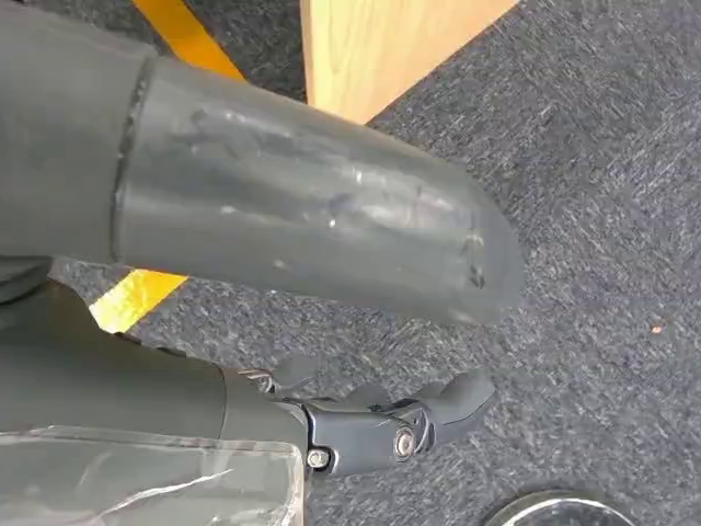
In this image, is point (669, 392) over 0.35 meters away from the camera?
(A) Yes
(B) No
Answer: A
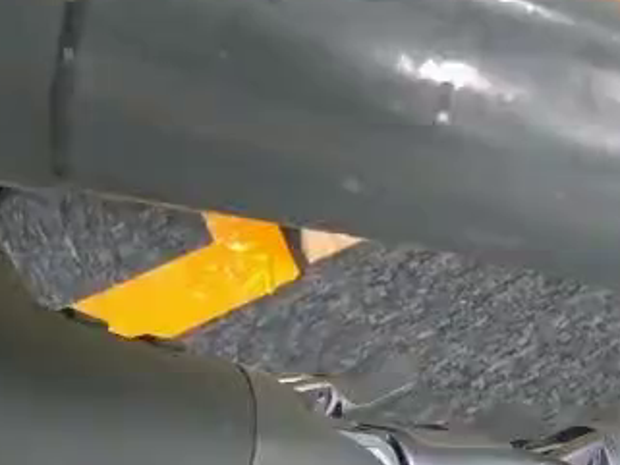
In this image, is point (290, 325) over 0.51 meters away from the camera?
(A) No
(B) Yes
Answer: B
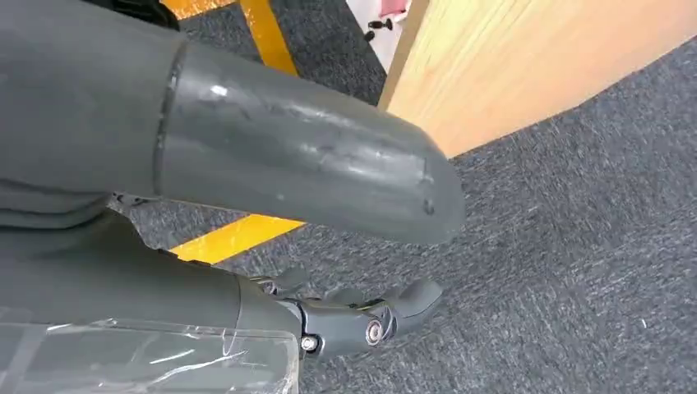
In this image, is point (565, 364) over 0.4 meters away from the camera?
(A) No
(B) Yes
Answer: B
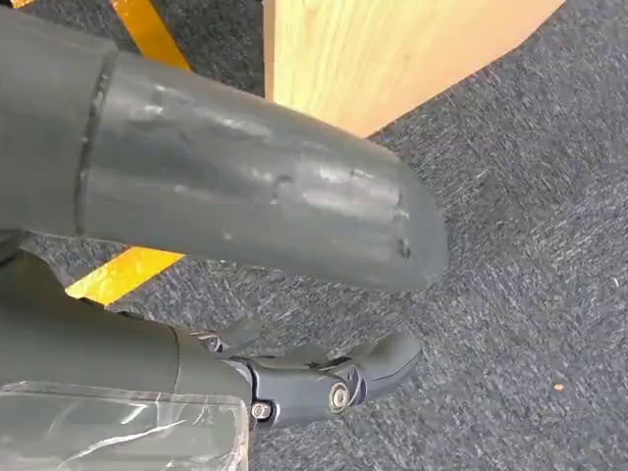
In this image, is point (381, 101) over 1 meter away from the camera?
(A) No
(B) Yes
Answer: A
